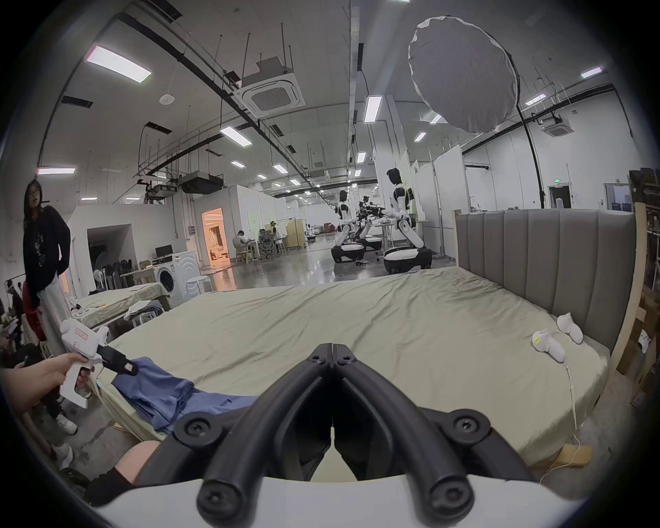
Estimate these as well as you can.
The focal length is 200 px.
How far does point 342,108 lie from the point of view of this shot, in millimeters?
Depth: 5674 millimeters.
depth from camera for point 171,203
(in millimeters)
The depth is 6287 millimeters.
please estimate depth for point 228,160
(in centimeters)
Its depth is about 737.5 centimeters.
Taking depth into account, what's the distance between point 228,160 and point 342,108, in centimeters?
roughly 547.4 centimeters
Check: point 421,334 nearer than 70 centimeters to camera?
yep
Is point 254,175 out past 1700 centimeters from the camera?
nope
